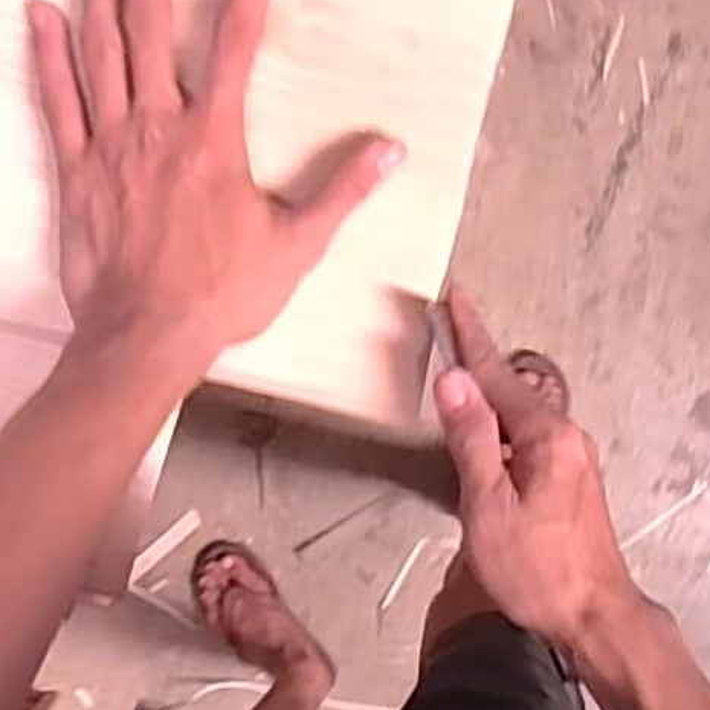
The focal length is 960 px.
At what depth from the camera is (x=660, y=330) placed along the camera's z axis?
1.277 m

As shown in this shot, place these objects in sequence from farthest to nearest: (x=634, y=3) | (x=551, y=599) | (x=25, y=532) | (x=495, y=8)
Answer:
(x=634, y=3) > (x=495, y=8) > (x=551, y=599) > (x=25, y=532)

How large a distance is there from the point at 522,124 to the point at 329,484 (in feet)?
1.750

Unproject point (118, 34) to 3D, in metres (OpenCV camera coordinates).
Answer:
(-0.090, -0.123, 0.393)

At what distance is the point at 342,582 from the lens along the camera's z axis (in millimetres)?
1288

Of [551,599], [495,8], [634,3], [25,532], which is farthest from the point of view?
[634,3]

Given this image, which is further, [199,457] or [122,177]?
[199,457]

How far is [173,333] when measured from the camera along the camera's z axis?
373 mm

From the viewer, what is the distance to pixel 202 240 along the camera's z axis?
1.262 feet

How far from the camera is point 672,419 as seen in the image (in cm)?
128.0

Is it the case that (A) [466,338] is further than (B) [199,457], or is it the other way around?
(B) [199,457]

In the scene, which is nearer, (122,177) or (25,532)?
(25,532)

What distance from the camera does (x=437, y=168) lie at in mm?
419

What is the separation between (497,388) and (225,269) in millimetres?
122

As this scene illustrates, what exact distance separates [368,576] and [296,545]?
0.106m

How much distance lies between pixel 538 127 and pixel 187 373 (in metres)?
0.982

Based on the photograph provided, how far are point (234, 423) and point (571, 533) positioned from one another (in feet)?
3.121

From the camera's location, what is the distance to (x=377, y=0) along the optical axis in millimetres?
417

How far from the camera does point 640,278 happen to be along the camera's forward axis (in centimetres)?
127.4

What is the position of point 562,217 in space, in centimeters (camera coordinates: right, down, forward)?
(27.6, -18.0, 126.7)

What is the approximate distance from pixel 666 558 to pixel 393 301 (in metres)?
1.002

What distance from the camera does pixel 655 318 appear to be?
1277mm

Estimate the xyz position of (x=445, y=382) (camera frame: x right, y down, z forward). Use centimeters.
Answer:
(3.8, 1.2, 39.4)
